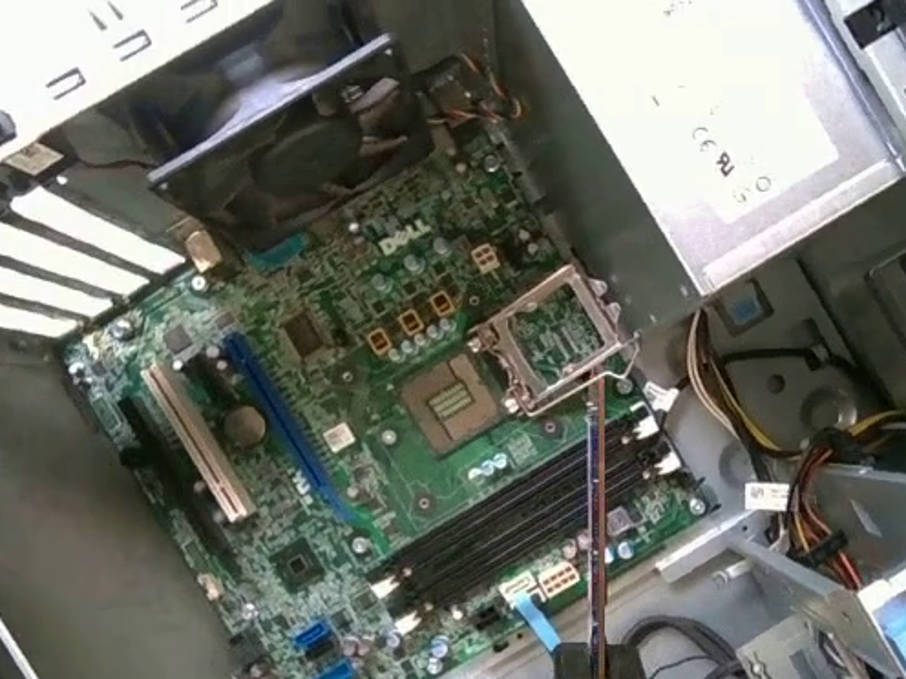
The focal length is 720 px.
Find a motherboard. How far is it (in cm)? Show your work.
Position in the image: (366, 480)
Edges: (182, 552), (607, 320)
Apparent size = sqrt((607 - 182)^2 + (552 - 320)^2) = 484 px
Physical size: about 24.3 cm
Depth = focal length * physical size / apparent size = 720 * 24.3 / 484 = 36.1 cm
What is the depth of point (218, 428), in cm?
36.3
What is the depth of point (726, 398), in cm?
36.6
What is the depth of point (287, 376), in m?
0.365
